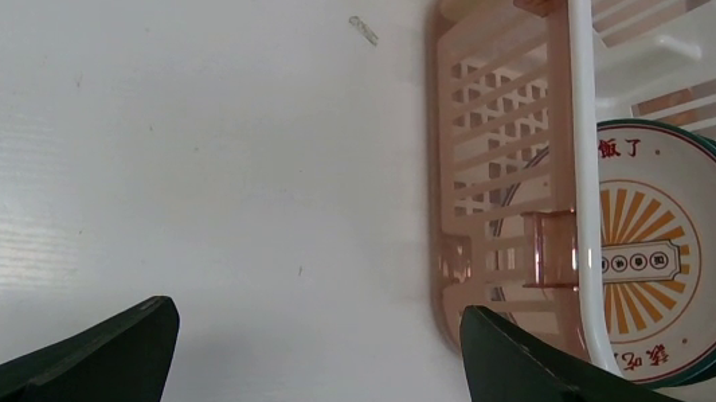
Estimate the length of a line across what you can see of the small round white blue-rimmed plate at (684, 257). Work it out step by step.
Physical size ≈ 16.4 cm
Opposite edges: (679, 130), (688, 378)
Size in the image = √((688 - 679)² + (378 - 130)²) = 248 px
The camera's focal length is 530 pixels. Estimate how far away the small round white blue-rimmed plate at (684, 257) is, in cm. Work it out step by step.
Distance from the camera = focal length × physical size / size in the image = 530 × 16.4 / 248 = 35.0 cm
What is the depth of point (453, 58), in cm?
42.4
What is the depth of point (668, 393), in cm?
38.9
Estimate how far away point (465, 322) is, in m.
0.148
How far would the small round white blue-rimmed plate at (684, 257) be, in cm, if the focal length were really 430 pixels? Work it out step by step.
Distance from the camera = focal length × physical size / size in the image = 430 × 16.4 / 248 = 28.4 cm
